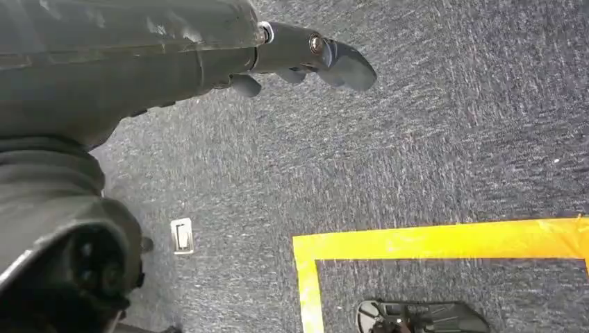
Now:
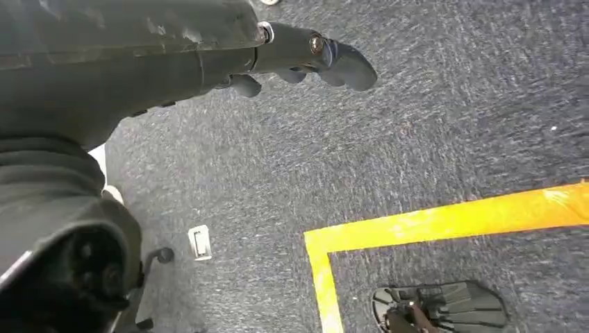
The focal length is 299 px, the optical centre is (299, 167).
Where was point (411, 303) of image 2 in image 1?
[398, 321]
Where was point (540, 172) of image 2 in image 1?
[538, 202]
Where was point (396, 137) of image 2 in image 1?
[397, 151]
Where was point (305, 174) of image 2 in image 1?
[299, 178]
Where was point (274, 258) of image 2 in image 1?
[259, 259]
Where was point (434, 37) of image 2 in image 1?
[445, 55]
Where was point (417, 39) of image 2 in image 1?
[427, 54]
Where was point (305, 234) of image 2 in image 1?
[294, 238]
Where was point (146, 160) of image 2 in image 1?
[130, 144]
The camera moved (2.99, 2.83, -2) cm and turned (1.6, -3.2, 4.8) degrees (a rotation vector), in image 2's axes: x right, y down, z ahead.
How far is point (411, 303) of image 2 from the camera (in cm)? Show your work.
Match in image 1: (398, 321)
Lens distortion: small
Without the rotation = (398, 321) rotated by (-1.6, 3.2, -4.8) degrees = (432, 325)
Parallax in y = 325 − 303 = 22 px
Pixels from centre = 325 − 167 = 158 px
Depth = (focal length × move down − pixels from centre × move ahead) ÷ parallax = (299 × 2.83 − 158 × (-2)) ÷ 22 = (846.17 − (-316)) ÷ 22 = 1162.17 ÷ 22 = 52.8 cm
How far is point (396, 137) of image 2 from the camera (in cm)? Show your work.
Match in image 1: (397, 151)
Lens distortion: small
Without the rotation = (397, 151) rotated by (-1.6, 3.2, -4.8) degrees = (414, 150)
Parallax in x = 414 − 396 = 18 px
Pixels from centre = 414 − 299 = 115 px
Depth = (focal length × move right − pixels from centre × move ahead) ÷ parallax = (299 × 2.99 − 115 × (-2)) ÷ 18 = (894.01 − (-230)) ÷ 18 = 1124.01 ÷ 18 = 62.4 cm
